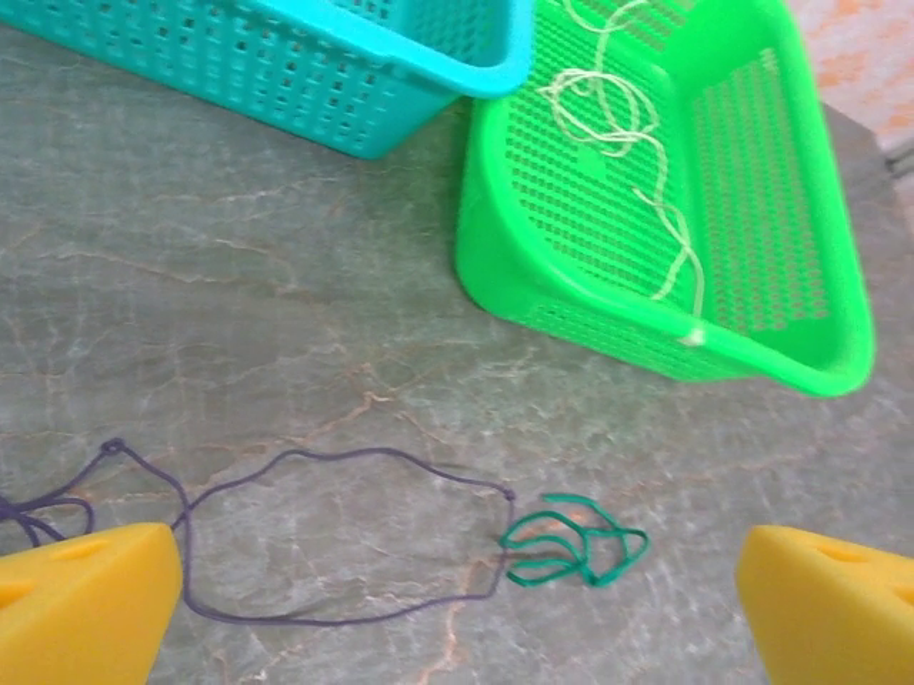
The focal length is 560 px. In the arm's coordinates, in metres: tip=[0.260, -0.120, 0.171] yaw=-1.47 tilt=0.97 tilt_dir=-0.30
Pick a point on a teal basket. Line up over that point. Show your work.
Teal basket: pixel (347, 74)
Where the gripper would land: (265, 572)
Error right in the picture ≈ -0.004 m
Error up in the picture ≈ 0.194 m
Picture right, in the arm's axes = (cos(yaw), sin(yaw)) = (cos(-1.47), sin(-1.47)) = (0.101, -0.995)
Picture up, in the arm's axes = (-sin(yaw), cos(yaw)) = (0.995, 0.101)
Move = error right × picture right + error up × picture up = -0.004 × (0.101, -0.995) + 0.194 × (0.995, 0.101) = (0.193, 0.024) m
New position = tip + move = (0.260, -0.120) + (0.193, 0.024) = (0.453, -0.096) m
Length of the move = √(0.193² + 0.024²) = 0.194 m
Lined up already (within 0.02 m)? 0.194 ≥ 0.02, so no
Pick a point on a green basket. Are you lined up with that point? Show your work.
Green basket: pixel (781, 288)
Where the gripper would land: (265, 572)
Error right in the picture ≈ 0.295 m
Error up in the picture ≈ 0.171 m
Picture right, in the arm's axes = (cos(yaw), sin(yaw)) = (cos(-1.47), sin(-1.47)) = (0.101, -0.995)
Picture up, in the arm's axes = (-sin(yaw), cos(yaw)) = (0.995, 0.101)
Move = error right × picture right + error up × picture up = 0.295 × (0.101, -0.995) + 0.171 × (0.995, 0.101) = (0.200, -0.276) m
New position = tip + move = (0.260, -0.120) + (0.200, -0.276) = (0.460, -0.396) m
Length of the move = √(0.200² + (-0.276)²) = 0.341 m
Lined up (within 0.02 m)? 0.341 ≥ 0.02, so no
